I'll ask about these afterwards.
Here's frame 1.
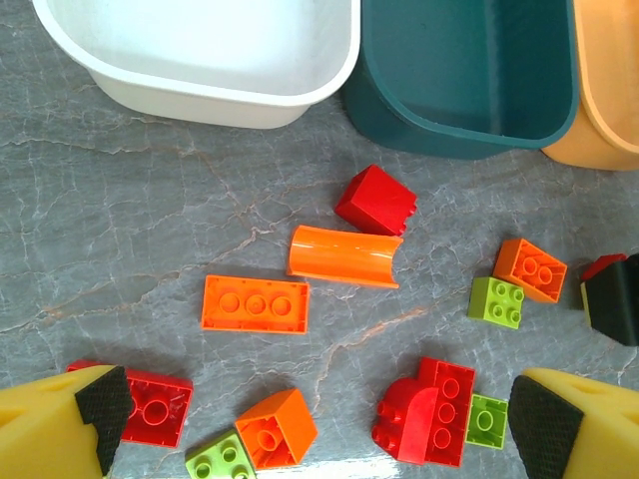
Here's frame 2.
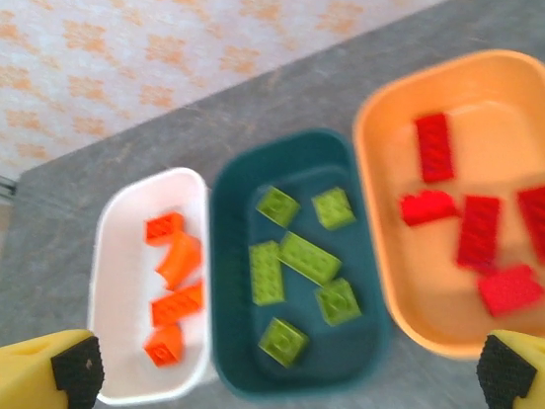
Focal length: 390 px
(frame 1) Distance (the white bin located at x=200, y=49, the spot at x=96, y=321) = 18.4 cm
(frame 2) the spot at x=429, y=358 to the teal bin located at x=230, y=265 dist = 21.1 cm
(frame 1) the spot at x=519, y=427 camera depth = 8.9 cm
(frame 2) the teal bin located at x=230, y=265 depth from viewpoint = 41.2 cm
